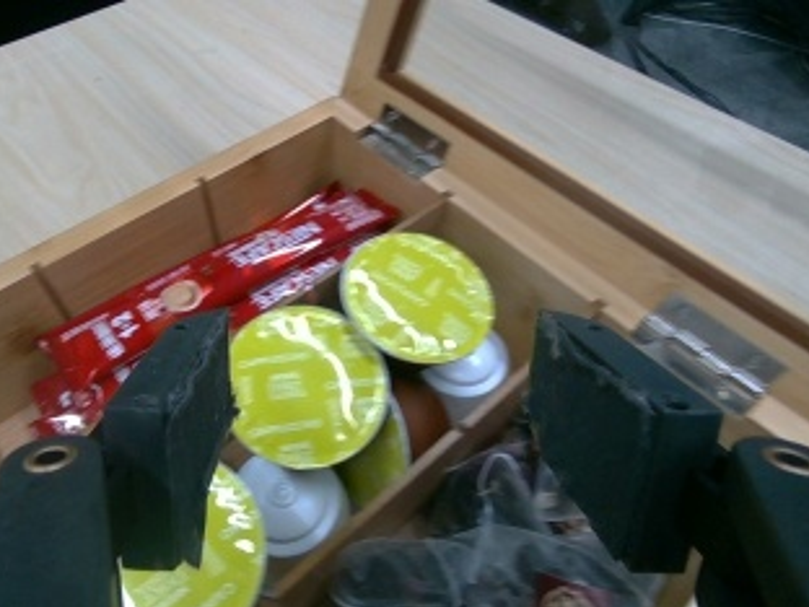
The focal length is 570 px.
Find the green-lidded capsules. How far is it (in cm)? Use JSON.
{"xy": [309, 387], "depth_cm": 17.6}
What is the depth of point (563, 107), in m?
0.38
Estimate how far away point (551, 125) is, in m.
0.37
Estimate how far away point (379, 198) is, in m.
0.26
